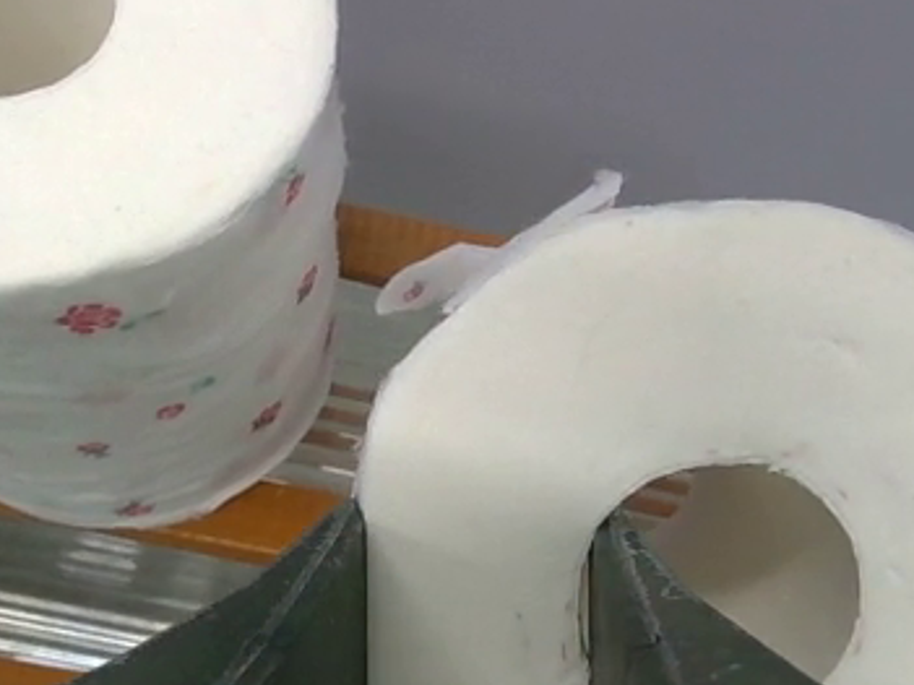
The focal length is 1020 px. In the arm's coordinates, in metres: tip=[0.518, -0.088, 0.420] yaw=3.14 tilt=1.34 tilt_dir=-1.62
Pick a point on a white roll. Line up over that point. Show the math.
White roll: at (24, 152)
Where the gripper would land: (487, 528)
Gap right in the picture ~ -0.073 m
Gap up in the picture ~ 0.050 m
Picture right, in the arm's axes = (cos(yaw), sin(yaw)) = (cos(3.14), sin(3.14)) = (-1.000, 0.002)
Picture up, in the arm's axes = (-sin(yaw), cos(yaw)) = (-0.002, -1.000)
Move = gap right * picture right + gap up * picture up = -0.073 * (-1.000, 0.002) + 0.050 * (-0.002, -1.000) = (0.073, -0.050) m
New position = tip + move = (0.518, -0.088) + (0.073, -0.050) = (0.591, -0.138) m
Length of the move = sqrt(0.073**2 + (-0.050)**2) = 0.088 m
Lined up before moving (within 0.02 m)? 0.088 >= 0.02, so no
